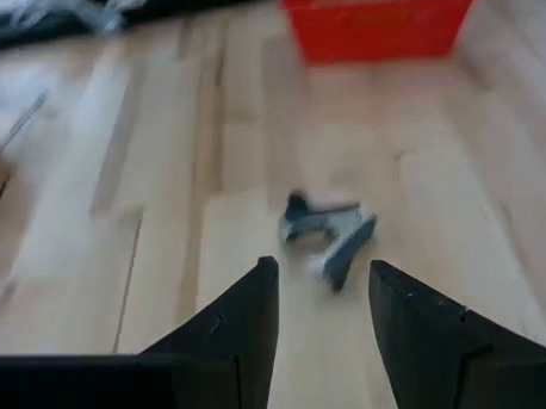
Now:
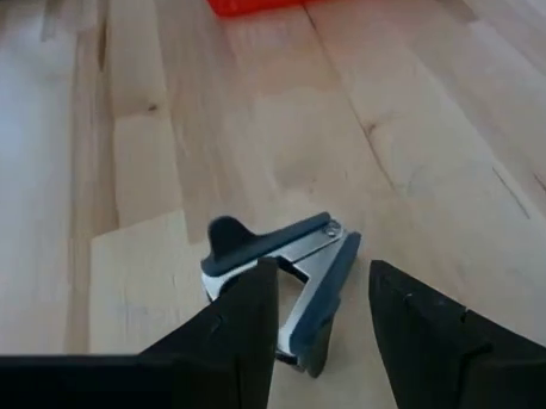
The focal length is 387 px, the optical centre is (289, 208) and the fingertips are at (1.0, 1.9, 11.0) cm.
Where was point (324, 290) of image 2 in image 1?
[348, 243]
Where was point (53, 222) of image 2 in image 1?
[180, 183]
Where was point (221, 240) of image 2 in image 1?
[291, 206]
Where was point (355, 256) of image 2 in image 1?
[371, 230]
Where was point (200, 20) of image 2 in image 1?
[291, 63]
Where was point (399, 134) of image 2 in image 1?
[417, 163]
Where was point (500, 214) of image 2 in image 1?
[470, 222]
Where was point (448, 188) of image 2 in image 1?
[441, 203]
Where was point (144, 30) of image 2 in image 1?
[251, 63]
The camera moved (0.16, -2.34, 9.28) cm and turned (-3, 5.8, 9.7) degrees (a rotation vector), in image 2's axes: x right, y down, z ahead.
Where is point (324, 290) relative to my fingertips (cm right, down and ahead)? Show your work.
Match in image 1: (348, 243)
Lens distortion: small
Corrected for the turn = (348, 243) rotated by (3, -5.8, -9.7) degrees = (312, 215)
Parallax in y = 215 - 290 = -75 px
Pixels from centre = 215 - 208 = 7 px
Depth = (focal length · move down - pixels from centre · move ahead) / parallax = (387 · (-2.34) - 7 · 9.28) / (-75) = (-905.58 - 64.96) / (-75) = -970.54 / (-75) = 12.9 cm
Right of the camera = (x - centre x) · depth / focal length = (324 - 289) · 12.9 / 387 = 1.2 cm
Down from the camera = (y - centre y) · depth / focal length = (290 - 208) · 12.9 / 387 = 2.7 cm
Offset = (right, down, depth) - fingertips = (1.2, 2.7, 12.9) - (1.0, 1.9, 11.0) = (0.2, 0.8, 1.9) cm
Between the fingers? no
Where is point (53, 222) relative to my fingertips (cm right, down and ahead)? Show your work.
Match in image 1: (180, 183)
Lens distortion: small
Corrected for the turn = (180, 183) rotated by (3, -5.8, -9.7) degrees = (131, 184)
Parallax in x = 131 - 53 = 78 px
Pixels from centre = 131 - 289 = -158 px
Depth = (focal length · move right - pixels from centre · move ahead) / parallax = (387 · 0.16 - (-158) · 9.28) / 78 = (61.92 - (-1466.24)) / 78 = 1528.16 / 78 = 19.6 cm
Right of the camera = (x - centre x) · depth / focal length = (53 - 289) · 19.6 / 387 = -12.0 cm
Down from the camera = (y - centre y) · depth / focal length = (222 - 208) · 19.6 / 387 = 0.7 cm
Offset = (right, down, depth) - fingertips = (-12.0, 0.7, 19.6) - (1.0, 1.9, 11.0) = (-13.0, -1.2, 8.6) cm
Between the fingers? no
